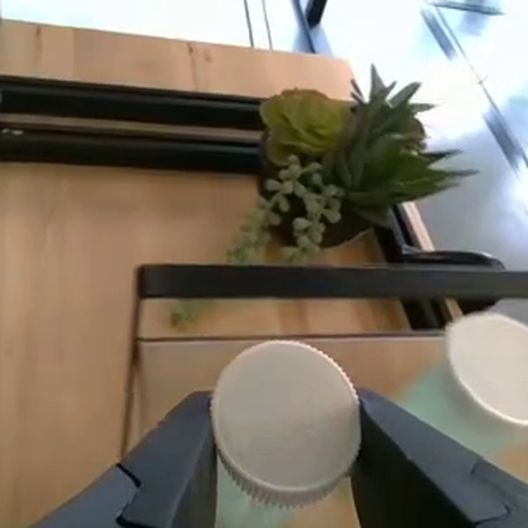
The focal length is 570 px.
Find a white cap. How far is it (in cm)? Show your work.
Location: (285, 411)
Endpoints: (281, 340), (289, 505)
Apparent size = √((289 − 281)² + (505 − 340)²) = 165 px
Actual size ≈ 2.8 cm
Depth = focal length × actual size ÷ apparent size = 570 × 2.8 ÷ 165 = 9.7 cm
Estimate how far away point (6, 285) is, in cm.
34.5
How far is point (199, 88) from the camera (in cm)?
49.8
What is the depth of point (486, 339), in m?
0.119
